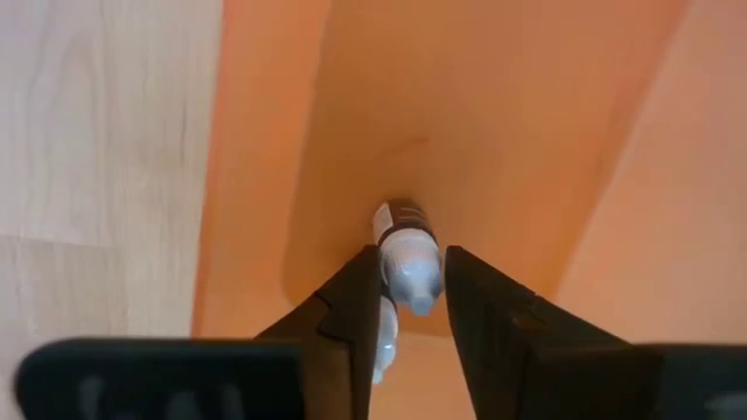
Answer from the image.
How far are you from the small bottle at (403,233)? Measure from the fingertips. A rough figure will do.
roughly 13 millimeters

